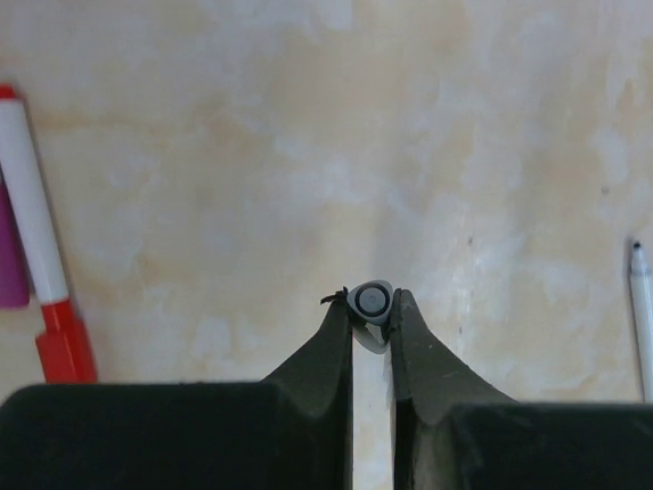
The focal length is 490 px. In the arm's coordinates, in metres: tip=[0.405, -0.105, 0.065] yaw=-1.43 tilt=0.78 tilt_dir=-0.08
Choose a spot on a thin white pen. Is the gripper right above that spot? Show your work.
Thin white pen: pixel (642, 280)
Where the gripper would land: (352, 274)
Gap right in the image ≈ 0.126 m
Gap up in the image ≈ -0.007 m
Image right, in the arm's axes = (cos(yaw), sin(yaw)) = (cos(-1.43), sin(-1.43)) = (0.140, -0.990)
Image up, in the arm's axes = (-sin(yaw), cos(yaw)) = (0.990, 0.140)
Move = gap right × image right + gap up × image up = 0.126 × (0.140, -0.990) + (-0.007) × (0.990, 0.140) = (0.011, -0.126) m
New position = tip + move = (0.405, -0.105) + (0.011, -0.126) = (0.416, -0.231) m
Length of the move = √(0.011² + (-0.126)²) = 0.126 m
Lined up (within 0.02 m)? 0.126 ≥ 0.02, so no
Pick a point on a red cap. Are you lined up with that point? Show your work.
Red cap: pixel (65, 352)
Where the gripper would land: (352, 274)
Gap right in the image ≈ -0.101 m
Gap up in the image ≈ -0.021 m
Image right, in the arm's axes = (cos(yaw), sin(yaw)) = (cos(-1.43), sin(-1.43)) = (0.140, -0.990)
Image up, in the arm's axes = (-sin(yaw), cos(yaw)) = (0.990, 0.140)
Move = gap right × image right + gap up × image up = -0.101 × (0.140, -0.990) + (-0.021) × (0.990, 0.140) = (-0.035, 0.097) m
New position = tip + move = (0.405, -0.105) + (-0.035, 0.097) = (0.370, -0.008) m
Length of the move = √((-0.035)² + 0.097²) = 0.103 m
Lined up (within 0.02 m)? 0.103 ≥ 0.02, so no
